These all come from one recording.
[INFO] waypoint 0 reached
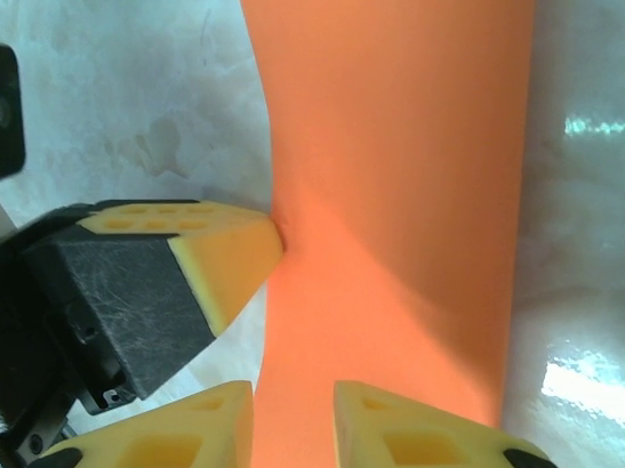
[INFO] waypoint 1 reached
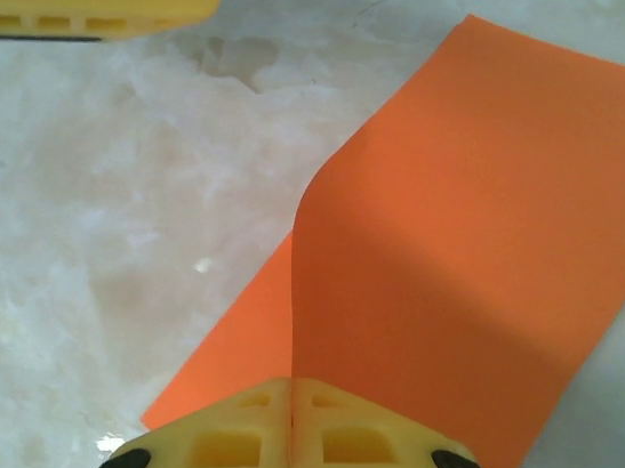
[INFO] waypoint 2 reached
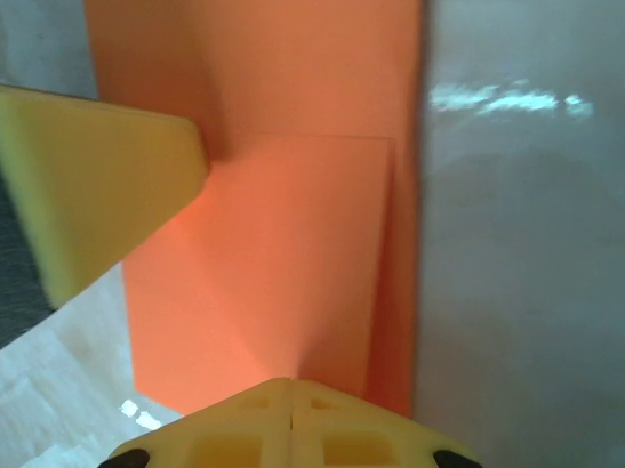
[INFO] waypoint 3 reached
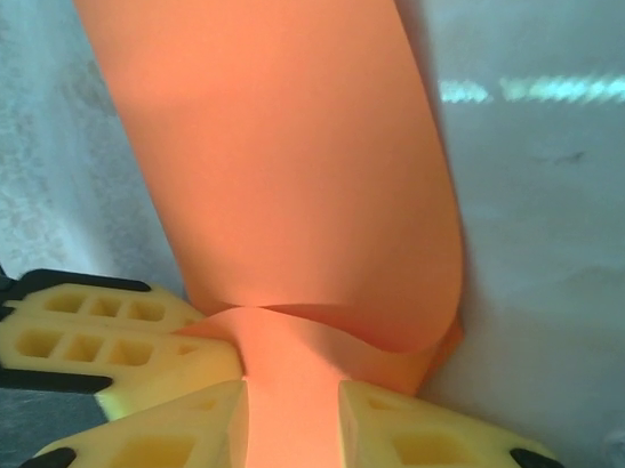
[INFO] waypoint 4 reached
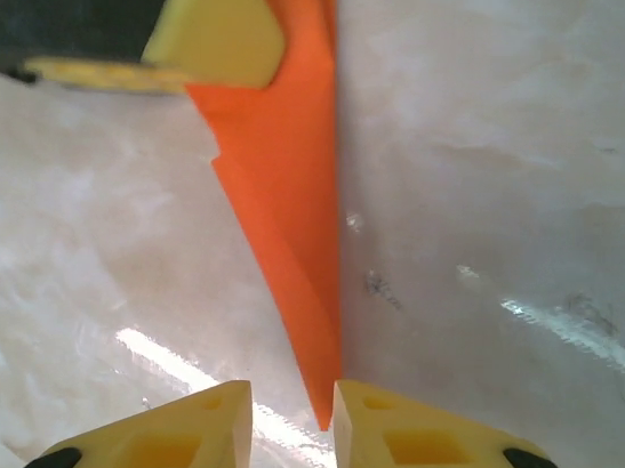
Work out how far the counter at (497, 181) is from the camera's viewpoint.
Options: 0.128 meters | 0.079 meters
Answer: 0.128 meters
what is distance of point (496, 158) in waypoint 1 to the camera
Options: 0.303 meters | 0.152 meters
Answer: 0.152 meters
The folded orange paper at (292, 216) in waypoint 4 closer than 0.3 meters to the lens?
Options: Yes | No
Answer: Yes
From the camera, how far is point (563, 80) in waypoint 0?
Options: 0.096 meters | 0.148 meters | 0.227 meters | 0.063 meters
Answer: 0.096 meters
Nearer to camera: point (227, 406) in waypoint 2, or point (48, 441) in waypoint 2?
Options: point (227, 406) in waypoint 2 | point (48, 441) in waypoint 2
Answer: point (227, 406) in waypoint 2
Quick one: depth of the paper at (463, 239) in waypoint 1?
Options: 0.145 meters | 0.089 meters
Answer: 0.145 meters
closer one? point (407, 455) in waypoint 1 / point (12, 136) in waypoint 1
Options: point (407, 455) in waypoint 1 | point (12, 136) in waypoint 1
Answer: point (407, 455) in waypoint 1
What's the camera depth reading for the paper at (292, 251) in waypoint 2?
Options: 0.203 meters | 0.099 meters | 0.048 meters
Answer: 0.099 meters
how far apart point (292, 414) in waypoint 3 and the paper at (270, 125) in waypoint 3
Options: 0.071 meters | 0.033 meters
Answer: 0.071 meters
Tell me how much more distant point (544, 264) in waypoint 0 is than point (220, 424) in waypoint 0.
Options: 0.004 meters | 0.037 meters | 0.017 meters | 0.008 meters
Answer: 0.037 meters
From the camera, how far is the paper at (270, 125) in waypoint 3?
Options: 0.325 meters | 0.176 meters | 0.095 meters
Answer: 0.095 meters
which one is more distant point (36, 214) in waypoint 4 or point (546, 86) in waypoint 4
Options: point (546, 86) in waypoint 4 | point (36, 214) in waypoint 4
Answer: point (36, 214) in waypoint 4
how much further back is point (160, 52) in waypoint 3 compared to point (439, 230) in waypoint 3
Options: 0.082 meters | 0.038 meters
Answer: 0.038 meters
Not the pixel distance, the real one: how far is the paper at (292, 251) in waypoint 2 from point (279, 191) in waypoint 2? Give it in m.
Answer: 0.014 meters
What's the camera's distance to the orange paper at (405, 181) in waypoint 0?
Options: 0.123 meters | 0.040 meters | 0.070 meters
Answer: 0.123 meters
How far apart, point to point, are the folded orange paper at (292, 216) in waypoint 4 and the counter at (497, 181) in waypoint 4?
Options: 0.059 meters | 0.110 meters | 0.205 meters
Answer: 0.059 meters
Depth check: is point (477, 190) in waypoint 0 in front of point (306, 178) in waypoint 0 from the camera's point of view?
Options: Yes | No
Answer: Yes
